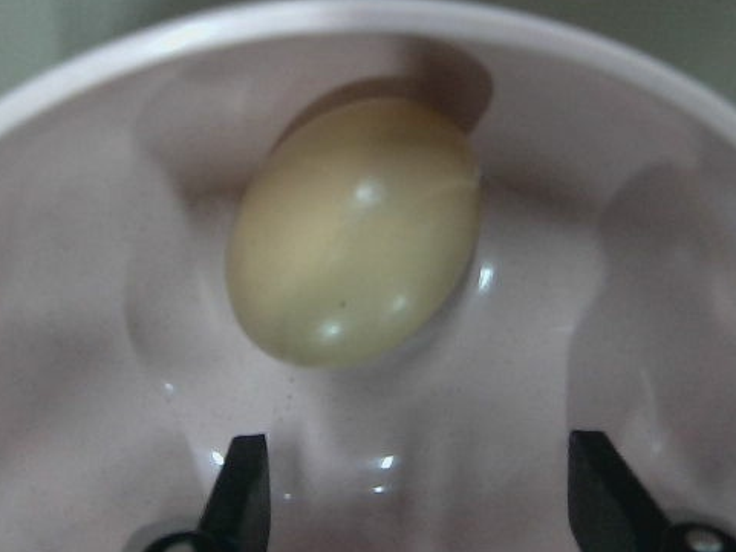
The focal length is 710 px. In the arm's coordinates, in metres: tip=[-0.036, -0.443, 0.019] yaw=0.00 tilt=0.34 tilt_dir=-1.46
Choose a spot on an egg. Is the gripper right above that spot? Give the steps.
Egg: pixel (351, 243)
Going straight down, the gripper lands at: (409, 428)
Error right in the picture ≈ -0.013 m
Error up in the picture ≈ 0.064 m
Picture right, in the arm's axes = (cos(yaw), sin(yaw)) = (cos(0.00), sin(0.00)) = (1.000, 0.000)
Picture up, in the arm's axes = (-sin(yaw), cos(yaw)) = (0.000, 1.000)
Move = error right × picture right + error up × picture up = -0.013 × (1.000, 0.000) + 0.064 × (0.000, 1.000) = (-0.013, 0.064) m
New position = tip + move = (-0.036, -0.443) + (-0.013, 0.064) = (-0.049, -0.379) m
Length of the move = √((-0.013)² + 0.064²) = 0.065 m
Lined up (within 0.02 m)? 0.065 ≥ 0.02, so no
